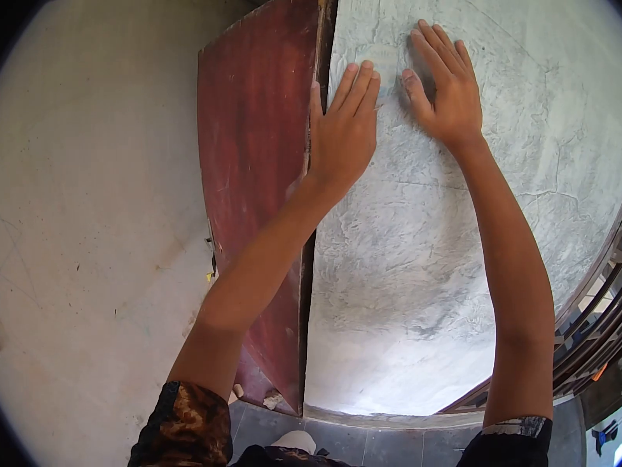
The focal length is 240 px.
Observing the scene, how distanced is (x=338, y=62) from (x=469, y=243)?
13.38 inches

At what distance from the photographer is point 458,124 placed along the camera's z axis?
0.211m

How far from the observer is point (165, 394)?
0.179 meters

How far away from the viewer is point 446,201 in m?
0.309

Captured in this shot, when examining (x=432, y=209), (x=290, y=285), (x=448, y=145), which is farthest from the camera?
(x=290, y=285)

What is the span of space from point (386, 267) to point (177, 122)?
4.295ft

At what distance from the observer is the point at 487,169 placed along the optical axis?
20.8 cm

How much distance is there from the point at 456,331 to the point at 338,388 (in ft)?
1.698

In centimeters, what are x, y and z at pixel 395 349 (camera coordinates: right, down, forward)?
(21.2, 29.3, 52.7)

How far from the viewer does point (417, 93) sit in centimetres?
20.7

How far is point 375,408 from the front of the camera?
811 millimetres

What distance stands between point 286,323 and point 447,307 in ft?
1.401

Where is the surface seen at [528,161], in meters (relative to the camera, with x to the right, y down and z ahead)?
(0.319, -0.111, 0.231)

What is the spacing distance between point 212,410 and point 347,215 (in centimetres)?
32.6

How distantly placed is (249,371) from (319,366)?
3.463 feet

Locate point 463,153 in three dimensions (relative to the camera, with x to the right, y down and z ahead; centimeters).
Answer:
(17.2, -9.3, 22.0)

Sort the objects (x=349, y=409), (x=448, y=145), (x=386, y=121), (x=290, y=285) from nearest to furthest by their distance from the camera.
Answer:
(x=448, y=145) → (x=386, y=121) → (x=290, y=285) → (x=349, y=409)

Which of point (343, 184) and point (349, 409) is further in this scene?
point (349, 409)

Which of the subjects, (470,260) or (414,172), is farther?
(470,260)

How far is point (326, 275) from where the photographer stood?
1.464 ft

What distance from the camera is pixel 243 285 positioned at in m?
0.270

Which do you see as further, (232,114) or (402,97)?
(232,114)

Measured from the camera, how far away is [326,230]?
396 millimetres
